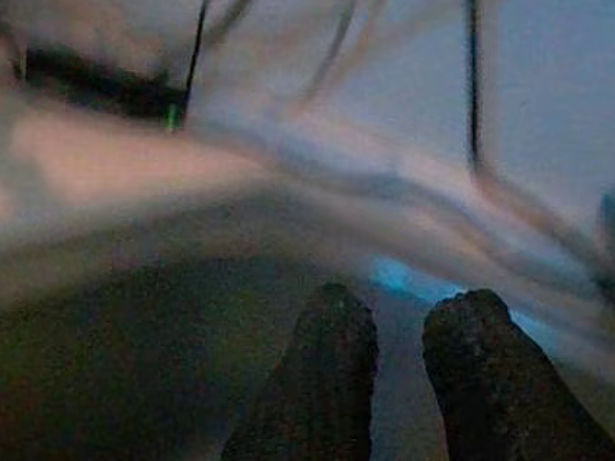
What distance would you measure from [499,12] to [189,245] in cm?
24.4

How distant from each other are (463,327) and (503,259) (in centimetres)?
32.5

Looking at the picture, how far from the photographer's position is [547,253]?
1.241 feet

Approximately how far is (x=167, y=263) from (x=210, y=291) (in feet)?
0.109

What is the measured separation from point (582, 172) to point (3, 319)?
13.16 inches

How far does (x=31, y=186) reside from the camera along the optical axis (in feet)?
1.141

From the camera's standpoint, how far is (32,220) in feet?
1.017

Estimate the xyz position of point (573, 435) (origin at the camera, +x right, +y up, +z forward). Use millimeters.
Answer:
(30, -23, 62)

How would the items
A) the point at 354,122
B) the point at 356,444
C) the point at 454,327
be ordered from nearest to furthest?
the point at 356,444 → the point at 454,327 → the point at 354,122

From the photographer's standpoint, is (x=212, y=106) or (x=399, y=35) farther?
(x=212, y=106)

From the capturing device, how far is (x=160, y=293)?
31.6 cm

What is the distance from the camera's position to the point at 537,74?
36.8cm

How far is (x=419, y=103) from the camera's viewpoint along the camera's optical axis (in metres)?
0.422

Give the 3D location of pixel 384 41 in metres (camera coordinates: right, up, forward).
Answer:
(0.056, 0.136, 0.424)

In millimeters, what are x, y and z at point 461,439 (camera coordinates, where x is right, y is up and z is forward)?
(21, -29, 77)

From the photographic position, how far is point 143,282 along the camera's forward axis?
306mm

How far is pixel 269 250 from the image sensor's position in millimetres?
355

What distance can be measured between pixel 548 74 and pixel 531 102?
0.020 meters

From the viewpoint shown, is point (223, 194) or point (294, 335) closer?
point (294, 335)

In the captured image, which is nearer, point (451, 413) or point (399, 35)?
point (451, 413)

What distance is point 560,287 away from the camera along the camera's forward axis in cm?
36.8

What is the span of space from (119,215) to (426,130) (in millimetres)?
220

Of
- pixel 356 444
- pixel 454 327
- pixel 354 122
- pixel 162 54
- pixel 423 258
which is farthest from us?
pixel 162 54
